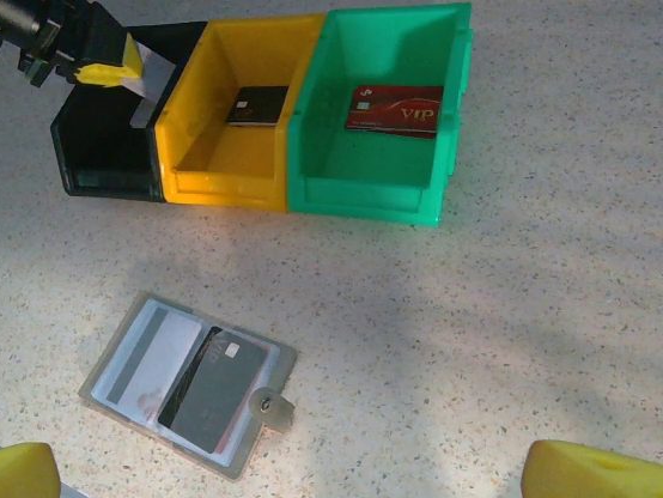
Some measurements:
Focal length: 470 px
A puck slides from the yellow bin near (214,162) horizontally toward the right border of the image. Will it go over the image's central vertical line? yes
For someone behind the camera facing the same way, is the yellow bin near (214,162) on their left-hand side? yes
